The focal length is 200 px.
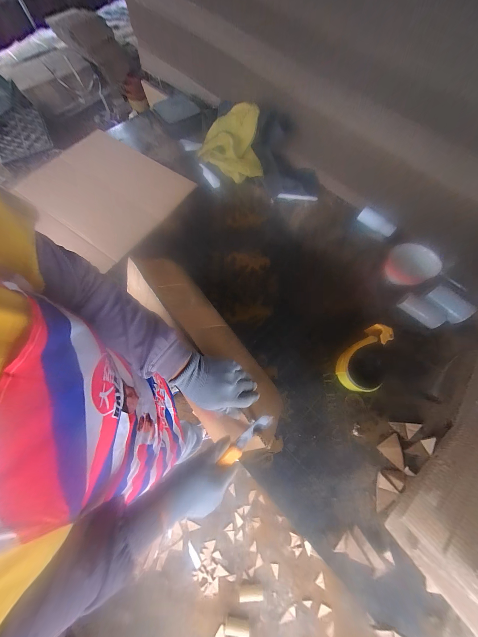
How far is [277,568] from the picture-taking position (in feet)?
3.125

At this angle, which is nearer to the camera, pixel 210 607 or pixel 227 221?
pixel 227 221

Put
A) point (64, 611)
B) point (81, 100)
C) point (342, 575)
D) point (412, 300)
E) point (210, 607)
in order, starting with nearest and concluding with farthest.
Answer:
point (64, 611), point (342, 575), point (412, 300), point (210, 607), point (81, 100)

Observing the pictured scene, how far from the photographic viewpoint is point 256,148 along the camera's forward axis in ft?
2.492

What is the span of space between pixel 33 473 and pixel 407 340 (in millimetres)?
736

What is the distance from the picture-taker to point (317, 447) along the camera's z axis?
19.28 inches

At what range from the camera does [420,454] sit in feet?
1.535

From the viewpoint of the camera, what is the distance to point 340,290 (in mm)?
634

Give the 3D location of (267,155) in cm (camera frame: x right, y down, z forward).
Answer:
(11.0, -62.3, 77.8)

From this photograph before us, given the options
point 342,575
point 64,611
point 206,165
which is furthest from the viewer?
point 206,165

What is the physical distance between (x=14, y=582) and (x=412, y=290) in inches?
32.33

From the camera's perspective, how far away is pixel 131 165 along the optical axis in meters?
0.801

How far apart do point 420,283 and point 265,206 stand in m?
0.551

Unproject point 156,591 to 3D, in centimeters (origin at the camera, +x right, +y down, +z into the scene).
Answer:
(-36.9, 122.2, 91.0)

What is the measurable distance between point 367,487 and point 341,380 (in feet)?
0.741

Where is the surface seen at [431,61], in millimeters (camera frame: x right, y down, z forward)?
(514, -686, 542)

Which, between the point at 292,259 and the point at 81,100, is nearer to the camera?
the point at 292,259

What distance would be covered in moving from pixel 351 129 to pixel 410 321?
0.680 metres

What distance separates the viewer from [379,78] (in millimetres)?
552

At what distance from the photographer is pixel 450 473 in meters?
0.418

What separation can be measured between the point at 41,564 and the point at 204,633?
1361 millimetres

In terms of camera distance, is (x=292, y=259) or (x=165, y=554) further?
(x=165, y=554)

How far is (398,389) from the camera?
20.61 inches
